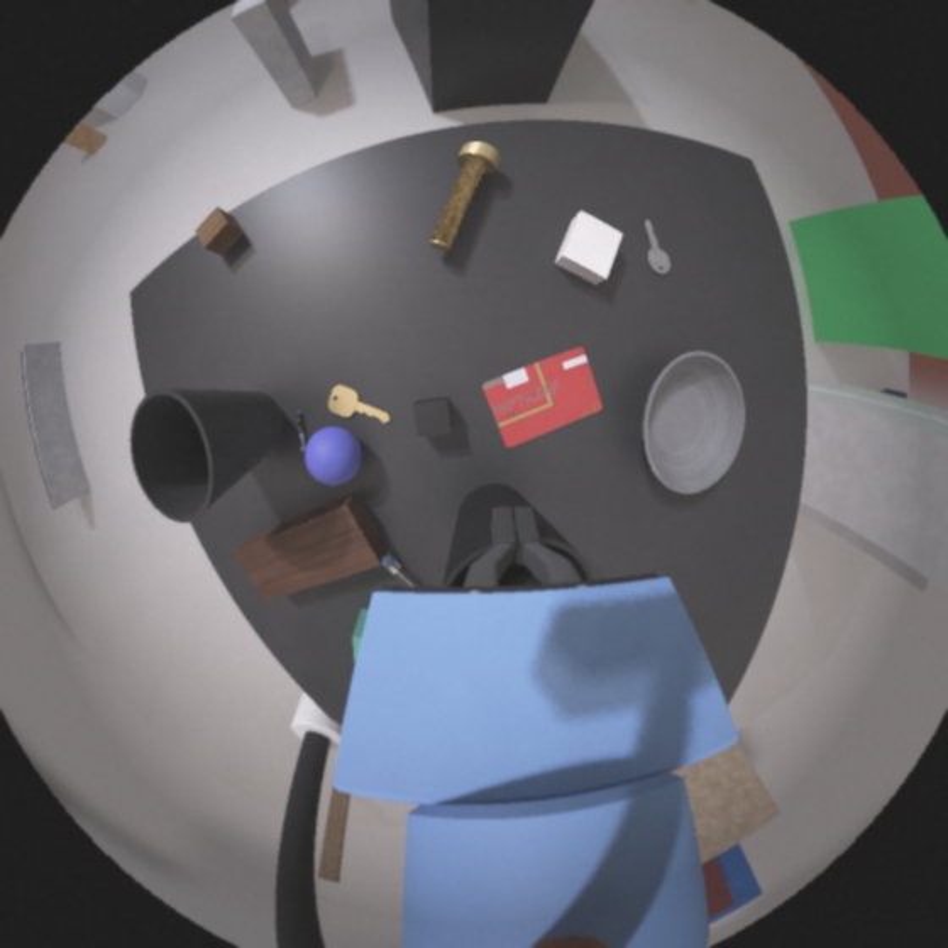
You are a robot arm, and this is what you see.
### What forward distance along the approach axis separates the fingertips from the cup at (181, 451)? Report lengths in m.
0.041 metres

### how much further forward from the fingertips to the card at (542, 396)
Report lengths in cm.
12.5 centimetres

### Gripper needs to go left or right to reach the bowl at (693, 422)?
right

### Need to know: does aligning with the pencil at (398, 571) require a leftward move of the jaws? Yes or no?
yes

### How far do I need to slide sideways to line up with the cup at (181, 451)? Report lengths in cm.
23.0 centimetres left

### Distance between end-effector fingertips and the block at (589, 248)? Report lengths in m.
0.205 metres

